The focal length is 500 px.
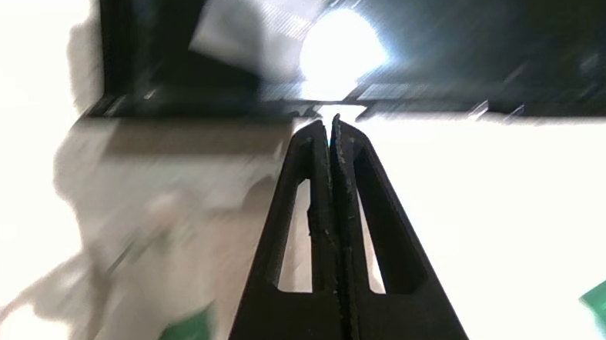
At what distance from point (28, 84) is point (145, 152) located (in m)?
0.051

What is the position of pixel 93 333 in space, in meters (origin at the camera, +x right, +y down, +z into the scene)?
(-0.085, 0.066, 0.199)

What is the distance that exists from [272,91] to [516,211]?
11.2 centimetres

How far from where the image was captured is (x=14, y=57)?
18.6cm

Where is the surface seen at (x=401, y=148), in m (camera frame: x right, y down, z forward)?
(0.039, -0.008, 0.203)

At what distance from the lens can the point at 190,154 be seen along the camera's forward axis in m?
0.195

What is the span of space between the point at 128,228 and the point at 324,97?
0.093m

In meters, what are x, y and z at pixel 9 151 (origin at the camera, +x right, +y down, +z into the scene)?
(-0.114, -0.007, 0.190)

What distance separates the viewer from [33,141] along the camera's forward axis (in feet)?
0.625

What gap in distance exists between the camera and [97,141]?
0.192 m

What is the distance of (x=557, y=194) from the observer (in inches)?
8.31

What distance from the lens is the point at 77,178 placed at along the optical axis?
0.634 ft

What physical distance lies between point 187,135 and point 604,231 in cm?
17.7

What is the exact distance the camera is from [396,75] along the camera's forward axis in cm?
19.2

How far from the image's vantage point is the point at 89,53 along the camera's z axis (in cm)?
18.7

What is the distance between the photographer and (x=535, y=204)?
211 mm

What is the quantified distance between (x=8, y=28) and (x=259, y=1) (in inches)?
3.75

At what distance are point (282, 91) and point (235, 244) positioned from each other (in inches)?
2.49
